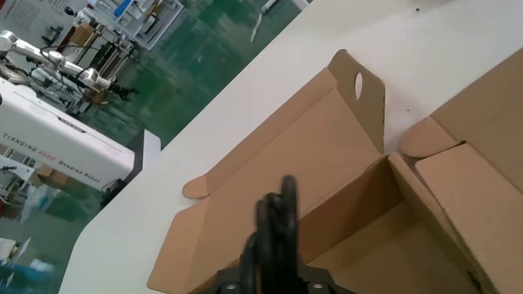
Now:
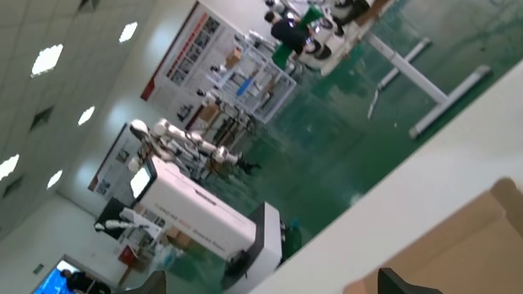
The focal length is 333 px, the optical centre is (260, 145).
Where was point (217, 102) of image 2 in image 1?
[93, 24]
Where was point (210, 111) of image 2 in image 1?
[84, 33]
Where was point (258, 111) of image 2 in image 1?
[141, 36]
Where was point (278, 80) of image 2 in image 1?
[162, 1]
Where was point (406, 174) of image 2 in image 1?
[258, 65]
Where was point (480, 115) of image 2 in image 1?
out of view
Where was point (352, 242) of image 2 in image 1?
[201, 141]
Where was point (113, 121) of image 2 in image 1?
out of view
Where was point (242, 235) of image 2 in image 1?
[119, 164]
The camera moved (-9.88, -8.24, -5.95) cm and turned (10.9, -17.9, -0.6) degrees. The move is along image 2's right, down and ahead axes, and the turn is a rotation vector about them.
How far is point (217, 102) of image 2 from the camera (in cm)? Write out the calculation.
In image 1: (93, 24)
Lens distortion: small
Corrected for the turn = (93, 24) rotated by (-10.9, 17.9, 0.6) degrees = (214, 99)
Parallax in x = 214 - 217 = -3 px, too small to triangulate
Depth ≈ 704.2 cm
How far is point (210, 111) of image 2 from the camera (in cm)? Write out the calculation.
In image 1: (84, 33)
Lens distortion: small
Corrected for the turn = (84, 33) rotated by (-10.9, 17.9, 0.6) degrees = (207, 107)
Parallax in y = 107 - 111 = -4 px, too small to triangulate
Depth ≈ 710.2 cm
